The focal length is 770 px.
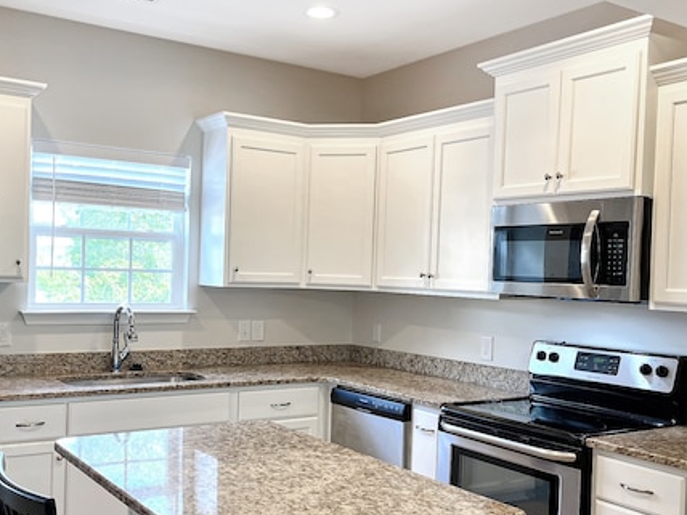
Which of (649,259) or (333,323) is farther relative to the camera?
(333,323)

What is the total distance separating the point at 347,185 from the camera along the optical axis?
14.2ft

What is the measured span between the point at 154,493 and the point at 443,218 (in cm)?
244

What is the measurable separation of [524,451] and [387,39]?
2.32 metres

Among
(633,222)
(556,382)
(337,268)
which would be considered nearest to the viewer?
(633,222)

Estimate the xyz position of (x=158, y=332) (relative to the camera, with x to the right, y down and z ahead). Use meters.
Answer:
(-1.03, 0.42, 4.17)

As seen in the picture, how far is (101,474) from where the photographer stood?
1928 mm

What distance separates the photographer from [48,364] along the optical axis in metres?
3.81

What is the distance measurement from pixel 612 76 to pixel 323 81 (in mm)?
2161

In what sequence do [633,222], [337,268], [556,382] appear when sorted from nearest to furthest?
[633,222] < [556,382] < [337,268]

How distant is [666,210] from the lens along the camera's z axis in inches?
116

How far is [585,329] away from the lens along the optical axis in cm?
352

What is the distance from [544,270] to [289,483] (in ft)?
5.79

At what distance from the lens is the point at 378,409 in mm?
3698

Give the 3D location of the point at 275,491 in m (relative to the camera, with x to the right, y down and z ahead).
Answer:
(-0.17, 0.57, 1.83)

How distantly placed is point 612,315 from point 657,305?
0.47m

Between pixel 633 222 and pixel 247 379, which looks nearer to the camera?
pixel 633 222

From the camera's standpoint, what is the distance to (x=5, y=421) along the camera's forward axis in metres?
3.14

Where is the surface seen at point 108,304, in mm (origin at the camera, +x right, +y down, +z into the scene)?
(-1270, 250, 4052)

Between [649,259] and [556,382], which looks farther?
[556,382]

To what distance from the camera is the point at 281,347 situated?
15.2ft

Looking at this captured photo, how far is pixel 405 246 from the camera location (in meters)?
4.10

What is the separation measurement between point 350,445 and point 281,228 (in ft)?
4.05
